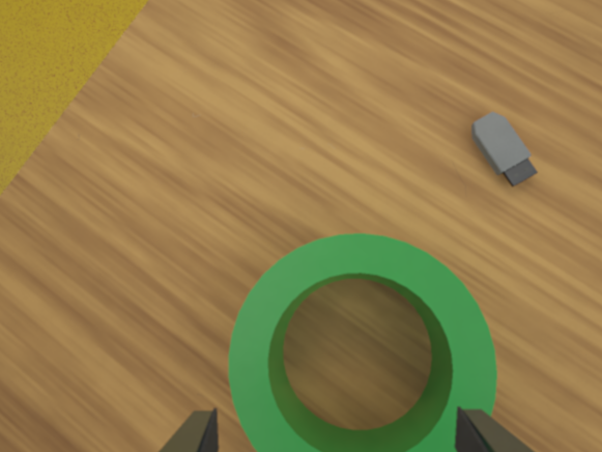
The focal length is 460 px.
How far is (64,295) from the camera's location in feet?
0.844

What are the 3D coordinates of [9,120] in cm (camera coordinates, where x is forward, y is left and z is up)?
(132.2, 84.5, 30.5)

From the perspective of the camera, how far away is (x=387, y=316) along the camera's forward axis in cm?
23.8

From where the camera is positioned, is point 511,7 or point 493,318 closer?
point 493,318

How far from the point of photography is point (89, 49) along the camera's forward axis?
133.5cm

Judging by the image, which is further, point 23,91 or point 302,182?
point 23,91

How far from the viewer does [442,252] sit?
0.790 feet

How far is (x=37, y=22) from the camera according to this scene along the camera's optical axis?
136.7 cm

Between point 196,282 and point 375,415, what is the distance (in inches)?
4.59

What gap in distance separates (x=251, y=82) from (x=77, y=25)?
1354 millimetres

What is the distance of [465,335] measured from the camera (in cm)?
18.7

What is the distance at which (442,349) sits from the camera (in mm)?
204

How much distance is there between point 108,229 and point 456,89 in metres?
0.211

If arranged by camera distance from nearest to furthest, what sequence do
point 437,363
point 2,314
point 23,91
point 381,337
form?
point 437,363, point 381,337, point 2,314, point 23,91

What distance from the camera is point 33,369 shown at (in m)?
0.252

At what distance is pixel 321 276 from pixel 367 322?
57 mm

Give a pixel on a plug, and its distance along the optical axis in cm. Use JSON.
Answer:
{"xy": [503, 148], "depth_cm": 23.9}

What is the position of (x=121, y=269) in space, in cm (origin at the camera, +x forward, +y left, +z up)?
(25.7, 10.1, -2.4)
